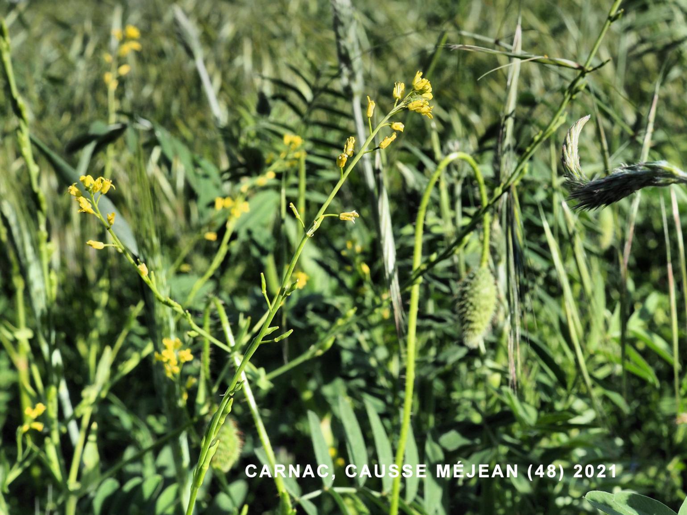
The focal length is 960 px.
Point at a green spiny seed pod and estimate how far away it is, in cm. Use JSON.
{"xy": [477, 306], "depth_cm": 25.2}
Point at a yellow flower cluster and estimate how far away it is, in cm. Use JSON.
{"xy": [122, 52], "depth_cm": 32.2}
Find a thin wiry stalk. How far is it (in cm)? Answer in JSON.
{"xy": [673, 308], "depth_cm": 26.1}
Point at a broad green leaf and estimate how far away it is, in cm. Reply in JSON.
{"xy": [380, 444], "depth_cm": 25.9}
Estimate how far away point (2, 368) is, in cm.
35.3
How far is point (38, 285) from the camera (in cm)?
27.0
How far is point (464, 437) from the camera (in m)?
0.28
